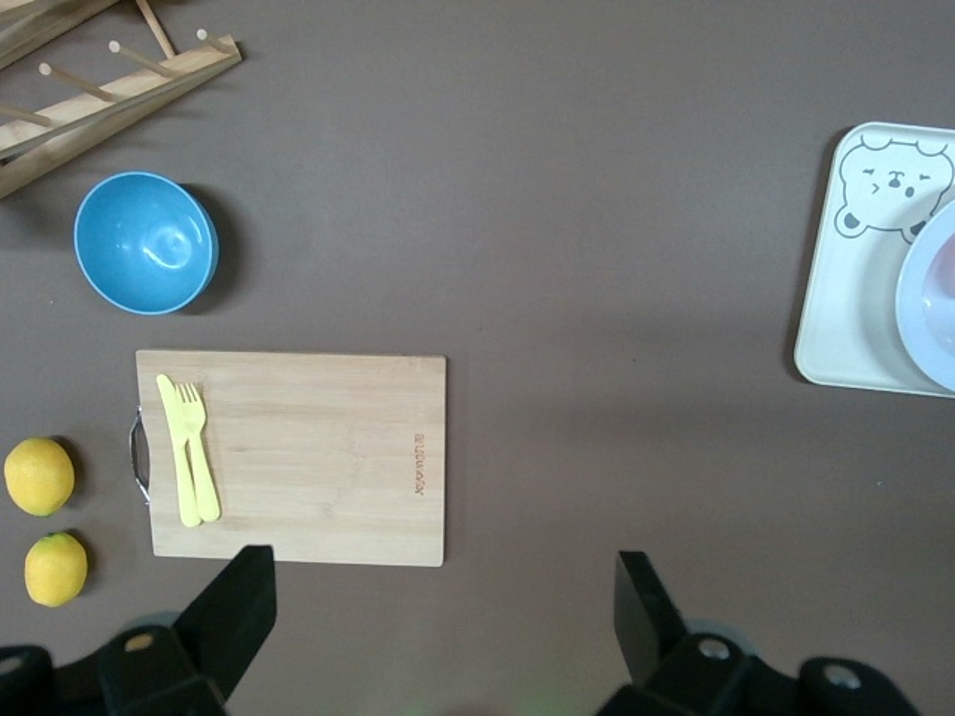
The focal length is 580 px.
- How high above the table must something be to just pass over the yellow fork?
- about 19 millimeters
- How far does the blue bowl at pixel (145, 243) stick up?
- about 51 millimeters
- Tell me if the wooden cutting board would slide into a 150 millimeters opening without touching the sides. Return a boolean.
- false
